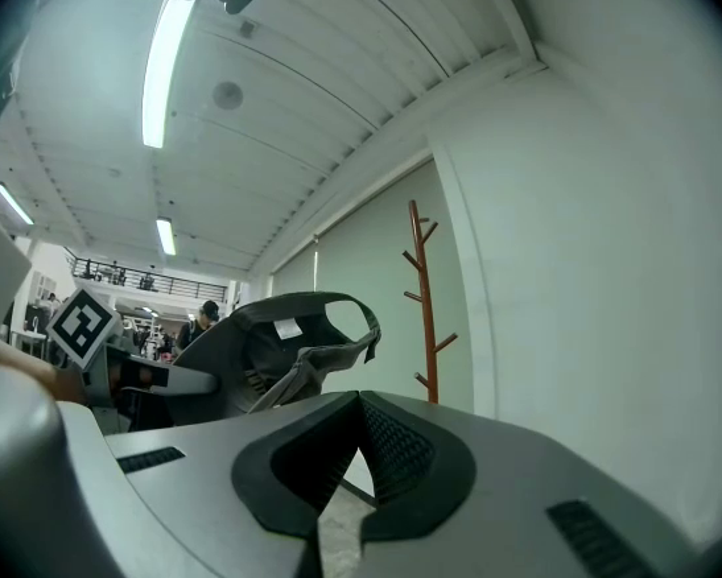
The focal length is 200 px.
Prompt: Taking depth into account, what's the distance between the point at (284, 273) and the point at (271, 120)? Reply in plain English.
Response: A string stretched from the point at (284, 273) to the point at (271, 120) would measure 2.322 meters.

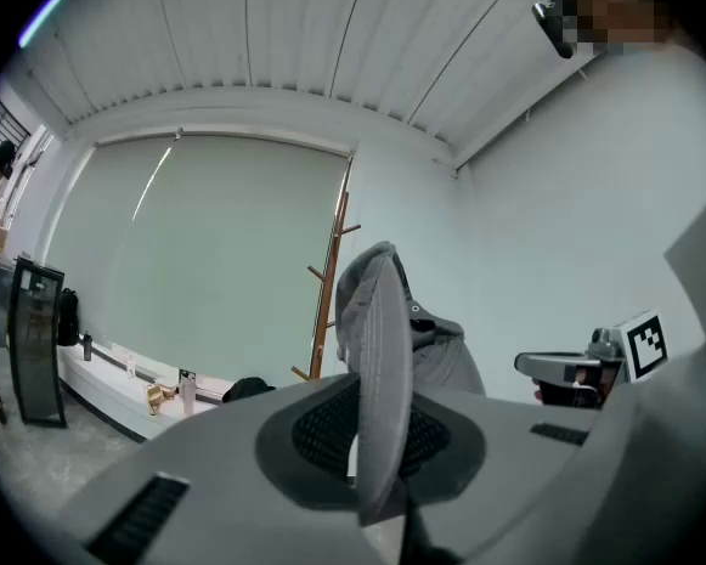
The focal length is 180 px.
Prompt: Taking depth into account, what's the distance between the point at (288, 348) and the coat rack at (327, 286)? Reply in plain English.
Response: A string stretched from the point at (288, 348) to the coat rack at (327, 286) would measure 0.695 meters.

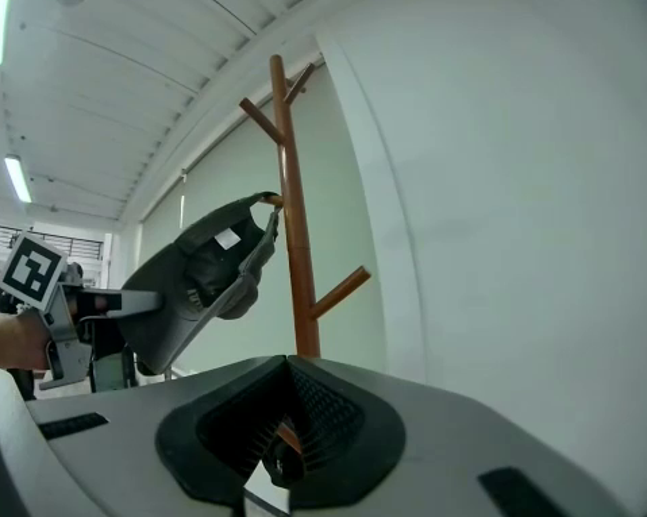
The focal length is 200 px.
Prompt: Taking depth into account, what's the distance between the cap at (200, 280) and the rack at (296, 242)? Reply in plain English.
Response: A string stretched from the cap at (200, 280) to the rack at (296, 242) would measure 0.143 meters.

